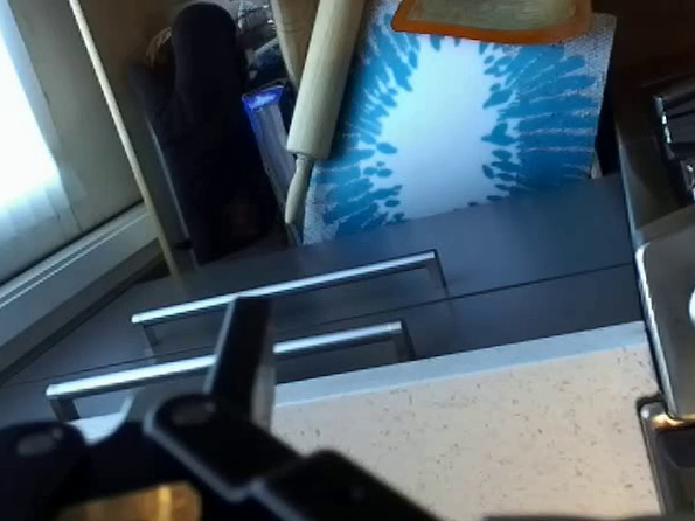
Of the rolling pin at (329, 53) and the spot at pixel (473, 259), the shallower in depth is the spot at pixel (473, 259).
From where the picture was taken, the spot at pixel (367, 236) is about 110 cm away.
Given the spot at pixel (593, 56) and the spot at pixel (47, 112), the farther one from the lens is the spot at pixel (47, 112).
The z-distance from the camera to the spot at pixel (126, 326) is 104 cm.
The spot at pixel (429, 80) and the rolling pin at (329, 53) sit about 14 cm from each other.
